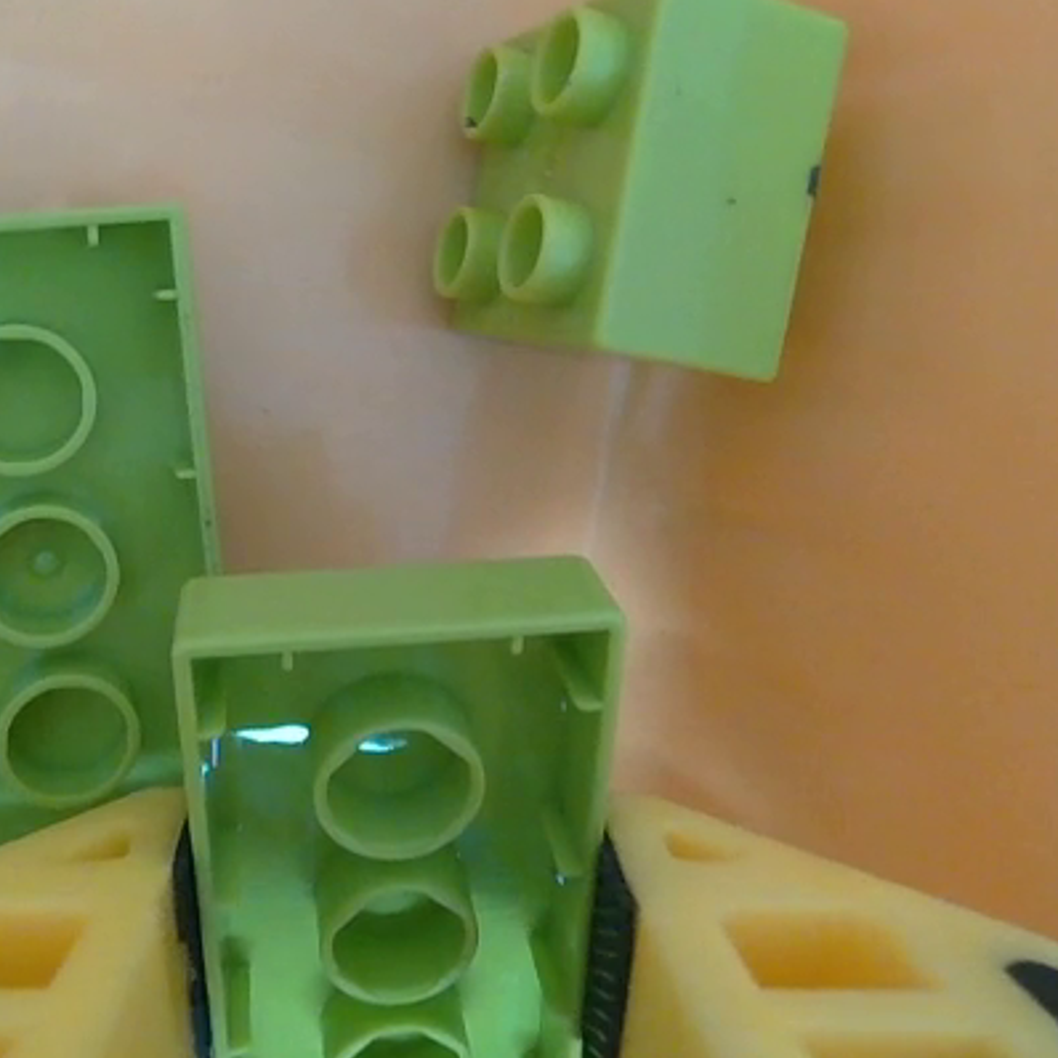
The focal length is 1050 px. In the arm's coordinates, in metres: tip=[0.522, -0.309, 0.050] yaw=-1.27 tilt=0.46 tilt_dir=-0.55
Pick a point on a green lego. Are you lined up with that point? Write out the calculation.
Green lego: pixel (397, 673)
Going straight down, the gripper lands at: (396, 846)
Error right in the picture ≈ -0.003 m
Error up in the picture ≈ 0.021 m
Picture right, in the arm's axes = (cos(yaw), sin(yaw)) = (cos(-1.27), sin(-1.27)) = (0.296, -0.955)
Picture up, in the arm's axes = (-sin(yaw), cos(yaw)) = (0.955, 0.296)
Move = error right × picture right + error up × picture up = -0.003 × (0.296, -0.955) + 0.021 × (0.955, 0.296) = (0.019, 0.009) m
Target = tip + move = (0.522, -0.309) + (0.019, 0.009) = (0.541, -0.300) m
Distance to move = √(0.019² + 0.009²) = 0.021 m
Lined up (within 0.02 m)? 0.021 ≥ 0.02, so no
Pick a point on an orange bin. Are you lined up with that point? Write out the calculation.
Orange bin: pixel (982, 620)
Going straight down, the gripper lands at: (396, 846)
Error right in the picture ≈ 0.046 m
Error up in the picture ≈ 0.021 m
Picture right, in the arm's axes = (cos(yaw), sin(yaw)) = (cos(-1.27), sin(-1.27)) = (0.296, -0.955)
Picture up, in the arm's axes = (-sin(yaw), cos(yaw)) = (0.955, 0.296)
Move = error right × picture right + error up × picture up = 0.046 × (0.296, -0.955) + 0.021 × (0.955, 0.296) = (0.034, -0.038) m
Target = tip + move = (0.522, -0.309) + (0.034, -0.038) = (0.556, -0.347) m
Distance to move = √(0.034² + (-0.038)²) = 0.051 m
Lined up (within 0.02 m)? 0.051 ≥ 0.02, so no
